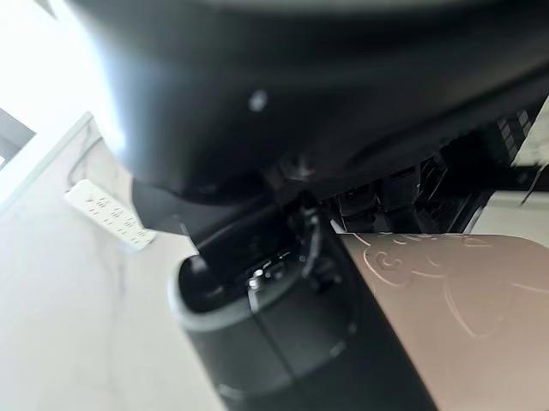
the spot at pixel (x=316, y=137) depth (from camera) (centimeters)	6.1
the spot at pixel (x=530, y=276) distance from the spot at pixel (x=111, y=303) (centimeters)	63.5
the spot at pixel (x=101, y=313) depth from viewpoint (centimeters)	51.7
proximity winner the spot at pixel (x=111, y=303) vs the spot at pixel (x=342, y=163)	spot at pixel (x=342, y=163)
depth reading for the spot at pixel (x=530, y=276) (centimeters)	8.2
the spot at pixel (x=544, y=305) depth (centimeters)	7.4
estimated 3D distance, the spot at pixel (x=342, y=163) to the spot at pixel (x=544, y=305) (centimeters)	7.3
